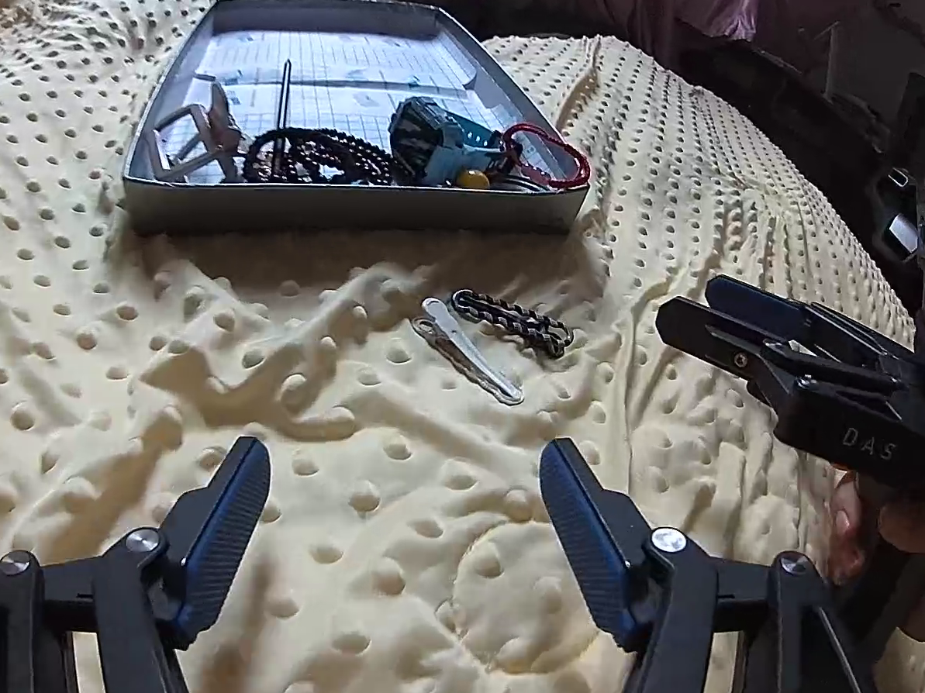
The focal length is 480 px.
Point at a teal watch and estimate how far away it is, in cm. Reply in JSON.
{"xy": [436, 143], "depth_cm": 24.5}
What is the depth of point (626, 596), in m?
0.067
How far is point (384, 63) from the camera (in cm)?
37.9
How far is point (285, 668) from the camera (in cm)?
9.4
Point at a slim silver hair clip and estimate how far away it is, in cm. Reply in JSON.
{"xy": [467, 349], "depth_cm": 19.5}
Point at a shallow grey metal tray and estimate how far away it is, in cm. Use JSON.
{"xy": [350, 208], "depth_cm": 21.7}
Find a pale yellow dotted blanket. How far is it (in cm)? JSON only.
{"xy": [24, 325], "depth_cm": 13.8}
